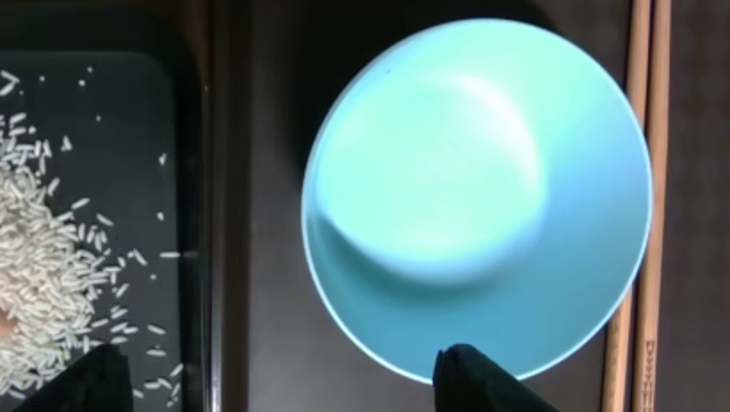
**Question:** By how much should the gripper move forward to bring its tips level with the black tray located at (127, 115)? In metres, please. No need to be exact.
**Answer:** Something like 0.13 metres.

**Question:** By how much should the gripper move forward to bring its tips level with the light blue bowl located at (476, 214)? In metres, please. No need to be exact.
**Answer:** Something like 0.13 metres.

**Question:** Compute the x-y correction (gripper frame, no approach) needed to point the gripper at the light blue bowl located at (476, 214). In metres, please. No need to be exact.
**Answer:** Move 0.08 metres right and 0.05 metres down.

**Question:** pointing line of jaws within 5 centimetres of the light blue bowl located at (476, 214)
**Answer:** No.

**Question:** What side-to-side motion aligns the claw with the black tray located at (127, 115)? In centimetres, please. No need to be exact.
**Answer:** Approximately 6 centimetres left.

